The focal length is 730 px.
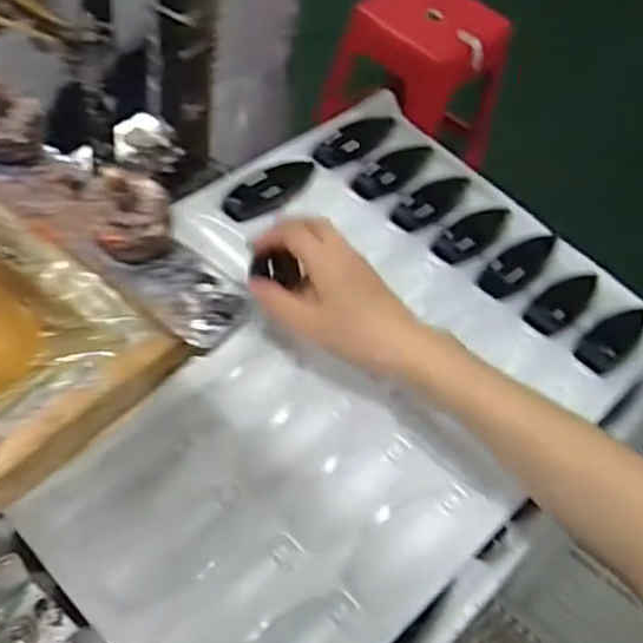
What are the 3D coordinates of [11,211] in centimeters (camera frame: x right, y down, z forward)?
(-11.8, -4.2, 27.0)

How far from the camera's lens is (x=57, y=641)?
32.3cm

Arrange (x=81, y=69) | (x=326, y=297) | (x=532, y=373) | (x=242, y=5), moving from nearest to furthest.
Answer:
(x=81, y=69), (x=326, y=297), (x=532, y=373), (x=242, y=5)

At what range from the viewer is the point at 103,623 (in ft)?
1.332

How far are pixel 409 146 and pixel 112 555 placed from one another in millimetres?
508

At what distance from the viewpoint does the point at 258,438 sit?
505mm

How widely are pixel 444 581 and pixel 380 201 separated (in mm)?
350

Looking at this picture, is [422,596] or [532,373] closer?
[422,596]

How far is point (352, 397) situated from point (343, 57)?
1556mm

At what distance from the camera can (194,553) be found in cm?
44.9

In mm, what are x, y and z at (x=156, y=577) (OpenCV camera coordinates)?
(-102, 159, 434)

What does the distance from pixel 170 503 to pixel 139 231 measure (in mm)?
270

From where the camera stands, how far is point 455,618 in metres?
0.482

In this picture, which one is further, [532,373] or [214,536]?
[532,373]

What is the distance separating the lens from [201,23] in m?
0.631

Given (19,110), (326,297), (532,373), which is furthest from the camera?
(532,373)

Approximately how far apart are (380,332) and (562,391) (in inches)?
8.07

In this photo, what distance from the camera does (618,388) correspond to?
60.4cm

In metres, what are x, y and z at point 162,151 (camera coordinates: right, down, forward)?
(-0.156, -0.165, 0.712)

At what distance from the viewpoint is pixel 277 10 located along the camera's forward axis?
1.710 meters

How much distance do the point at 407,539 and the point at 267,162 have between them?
39.0cm

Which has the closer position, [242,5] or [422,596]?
[422,596]

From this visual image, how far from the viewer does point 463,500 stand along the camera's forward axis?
51.4 cm
